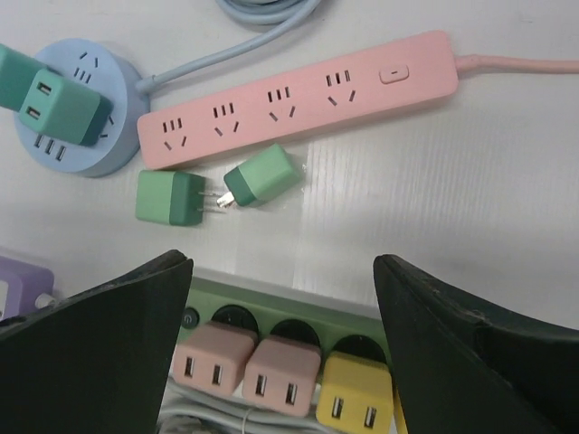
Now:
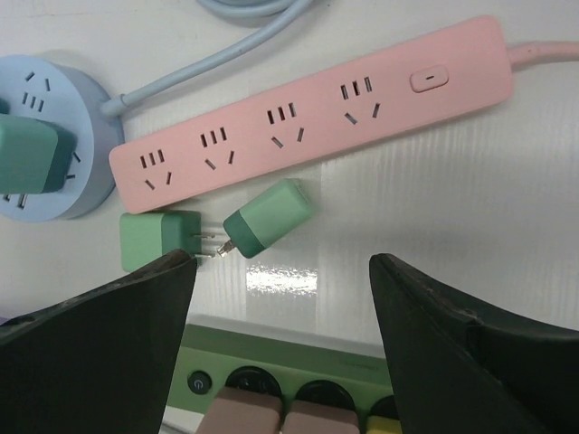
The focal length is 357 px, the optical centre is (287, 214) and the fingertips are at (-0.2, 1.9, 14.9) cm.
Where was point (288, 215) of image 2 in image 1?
[278, 173]
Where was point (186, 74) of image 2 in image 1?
[206, 62]
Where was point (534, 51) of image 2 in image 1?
[475, 61]
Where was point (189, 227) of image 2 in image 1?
[195, 187]
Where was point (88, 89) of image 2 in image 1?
[127, 69]
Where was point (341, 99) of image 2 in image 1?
[326, 86]
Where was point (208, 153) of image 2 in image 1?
[218, 122]
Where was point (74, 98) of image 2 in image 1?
[116, 74]
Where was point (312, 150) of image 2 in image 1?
[300, 124]
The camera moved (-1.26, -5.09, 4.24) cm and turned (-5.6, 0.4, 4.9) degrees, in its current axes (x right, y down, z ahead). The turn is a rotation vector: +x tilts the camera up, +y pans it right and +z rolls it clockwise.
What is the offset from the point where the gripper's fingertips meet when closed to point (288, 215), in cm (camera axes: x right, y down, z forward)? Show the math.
In image 1: (278, 173)
Lens distortion: small
Without the rotation = (278, 173) rotated by (5.6, -0.4, -4.9) degrees = (270, 138)
Disparity in y = 138 - 215 = -77 px
Pixels from centre = 138 - 214 = -76 px
Depth = (focal length × move down - pixels from centre × move ahead) / disparity = (357 × (-5.09) - (-76) × 4.24) / (-77) = (-1817.13 - (-322.24)) / (-77) = -1494.89 / (-77) = 19.4 cm
Right of the camera = (x - centre x) × depth / focal length = (288 - 287) × 19.4 / 357 = 0.1 cm
Down from the camera = (y - centre y) × depth / focal length = (215 - 214) × 19.4 / 357 = 0.1 cm
From the fingertips = (right, down, depth) - fingertips = (0.1, 0.1, 19.4) - (-0.2, 1.9, 14.9) = (0.3, -1.8, 4.5) cm
If I closed now, would that point be between the fingertips? no
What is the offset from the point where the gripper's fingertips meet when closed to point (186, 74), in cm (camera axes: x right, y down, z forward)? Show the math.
In image 1: (206, 62)
Lens distortion: small
Without the rotation = (206, 62) rotated by (5.6, -0.4, -4.9) degrees = (185, 27)
Disparity in y = 27 - 74 = -47 px
Pixels from centre = 27 - 214 = -187 px
Depth = (focal length × move down - pixels from centre × move ahead) / disparity = (357 × (-5.09) - (-187) × 4.24) / (-47) = (-1817.13 - (-792.88)) / (-47) = -1024.25 / (-47) = 21.8 cm
Right of the camera = (x - centre x) × depth / focal length = (186 - 287) × 21.8 / 357 = -6.2 cm
Down from the camera = (y - centre y) × depth / focal length = (74 - 214) × 21.8 / 357 = -8.5 cm
From the fingertips = (right, down, depth) - fingertips = (-6.2, -8.5, 21.8) - (-0.2, 1.9, 14.9) = (-6.0, -10.4, 6.9) cm
If I closed now, would that point be between the fingertips? no
